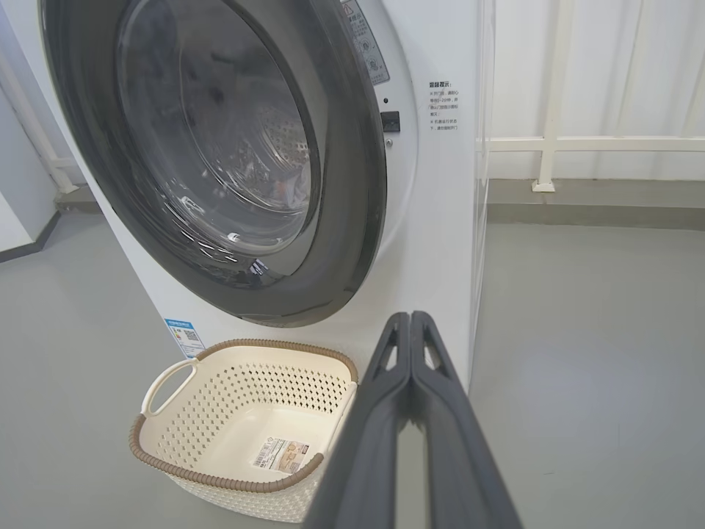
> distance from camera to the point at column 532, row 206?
85.2 centimetres
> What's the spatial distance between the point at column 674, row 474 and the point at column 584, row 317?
30.3 centimetres
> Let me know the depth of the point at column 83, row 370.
79.8 centimetres
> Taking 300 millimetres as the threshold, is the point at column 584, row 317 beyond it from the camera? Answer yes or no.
yes
